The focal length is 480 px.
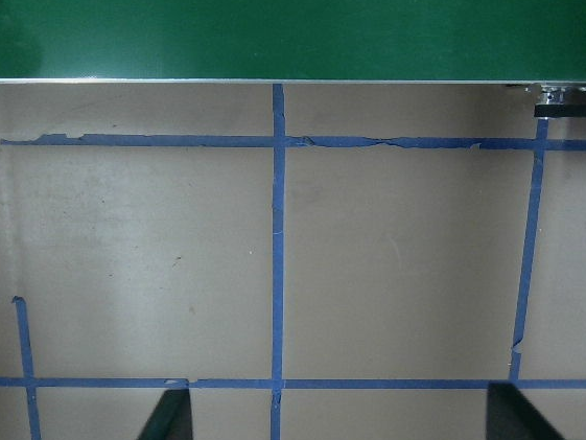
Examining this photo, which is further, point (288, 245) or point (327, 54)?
point (288, 245)

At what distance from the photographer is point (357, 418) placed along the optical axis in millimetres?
487

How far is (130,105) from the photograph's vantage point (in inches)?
16.73

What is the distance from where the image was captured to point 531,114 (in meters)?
0.422

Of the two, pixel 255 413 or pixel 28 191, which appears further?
pixel 255 413

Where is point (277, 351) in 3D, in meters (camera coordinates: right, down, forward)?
(-0.015, 0.129, 0.473)

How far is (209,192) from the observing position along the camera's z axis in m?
0.441

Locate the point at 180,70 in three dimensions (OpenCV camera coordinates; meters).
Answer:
(-0.081, -0.108, 0.349)

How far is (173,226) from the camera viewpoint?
448mm

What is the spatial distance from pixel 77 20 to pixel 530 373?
50.5 centimetres

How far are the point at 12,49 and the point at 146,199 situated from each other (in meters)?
0.155

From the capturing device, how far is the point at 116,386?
0.482 metres

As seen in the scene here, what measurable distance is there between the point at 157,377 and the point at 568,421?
419mm

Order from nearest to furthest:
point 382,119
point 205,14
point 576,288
1. point 205,14
2. point 382,119
3. point 576,288

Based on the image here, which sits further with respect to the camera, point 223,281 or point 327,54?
point 223,281

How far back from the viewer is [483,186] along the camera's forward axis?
0.437 meters

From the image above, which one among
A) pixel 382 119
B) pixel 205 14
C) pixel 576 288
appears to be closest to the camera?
pixel 205 14

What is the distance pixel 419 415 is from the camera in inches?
19.11

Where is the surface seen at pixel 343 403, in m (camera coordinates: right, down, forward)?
(0.050, 0.184, 0.484)

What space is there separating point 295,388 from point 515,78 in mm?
341

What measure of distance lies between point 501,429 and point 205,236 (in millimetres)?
348

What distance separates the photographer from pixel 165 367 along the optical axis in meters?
0.477

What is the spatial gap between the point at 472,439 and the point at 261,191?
33.2cm
